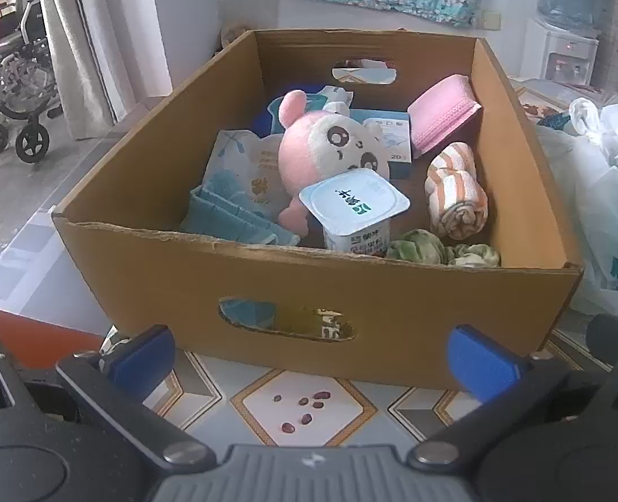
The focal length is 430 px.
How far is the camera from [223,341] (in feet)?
0.861

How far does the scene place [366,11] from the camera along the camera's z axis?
173.1cm

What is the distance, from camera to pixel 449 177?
0.339 m

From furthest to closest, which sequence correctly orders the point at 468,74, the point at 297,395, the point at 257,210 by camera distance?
1. the point at 468,74
2. the point at 257,210
3. the point at 297,395

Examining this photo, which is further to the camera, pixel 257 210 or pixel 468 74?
pixel 468 74

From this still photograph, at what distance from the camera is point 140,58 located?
4.637 ft

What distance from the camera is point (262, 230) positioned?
31.7 centimetres

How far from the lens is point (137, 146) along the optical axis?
0.924ft

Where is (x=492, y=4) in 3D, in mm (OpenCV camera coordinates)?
(829, -1106, 1589)

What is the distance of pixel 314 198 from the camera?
30.6 cm

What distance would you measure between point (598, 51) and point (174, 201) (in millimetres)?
1935

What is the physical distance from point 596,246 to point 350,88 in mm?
340

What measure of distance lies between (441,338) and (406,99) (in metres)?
0.362

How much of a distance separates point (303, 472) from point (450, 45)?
1.661ft

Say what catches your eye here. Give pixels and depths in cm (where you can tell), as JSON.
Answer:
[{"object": "pink plush toy", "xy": [324, 149], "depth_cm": 32.1}, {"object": "brown cardboard box", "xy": [193, 280], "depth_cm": 22.6}, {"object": "striped orange rolled towel", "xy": [455, 195], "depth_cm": 31.8}, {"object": "wheelchair", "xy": [5, 92]}, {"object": "pink folded cloth", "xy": [444, 114], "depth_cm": 41.4}, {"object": "white yogurt cup", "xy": [354, 205], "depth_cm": 29.4}]

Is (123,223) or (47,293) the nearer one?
(123,223)

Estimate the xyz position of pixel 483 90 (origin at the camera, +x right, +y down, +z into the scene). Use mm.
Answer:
(178, -163, 394)

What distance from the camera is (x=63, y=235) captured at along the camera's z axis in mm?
227
